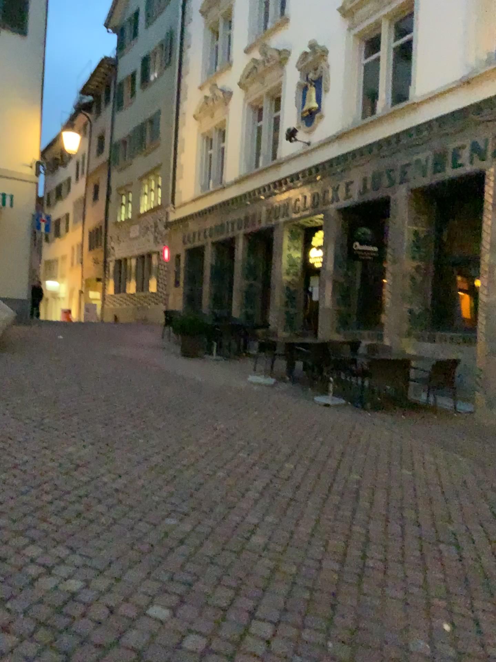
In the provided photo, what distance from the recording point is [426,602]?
8.61 ft

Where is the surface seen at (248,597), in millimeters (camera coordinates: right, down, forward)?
(5, 1249, 2492)

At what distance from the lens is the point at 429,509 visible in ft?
12.8

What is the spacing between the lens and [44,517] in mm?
3012

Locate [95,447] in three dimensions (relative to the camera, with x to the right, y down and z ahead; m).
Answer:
(-1.19, 0.97, 4.28)

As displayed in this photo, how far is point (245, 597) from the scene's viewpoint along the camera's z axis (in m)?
2.49

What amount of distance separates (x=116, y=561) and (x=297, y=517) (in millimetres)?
1285

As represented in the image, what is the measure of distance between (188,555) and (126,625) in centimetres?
65

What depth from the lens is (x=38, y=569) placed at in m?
2.49

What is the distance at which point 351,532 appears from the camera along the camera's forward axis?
3.35m

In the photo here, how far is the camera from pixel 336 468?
15.4 feet

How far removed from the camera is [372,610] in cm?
251

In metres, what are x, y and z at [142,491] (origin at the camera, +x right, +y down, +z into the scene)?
(-0.68, 1.09, 3.56)

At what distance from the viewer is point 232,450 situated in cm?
479
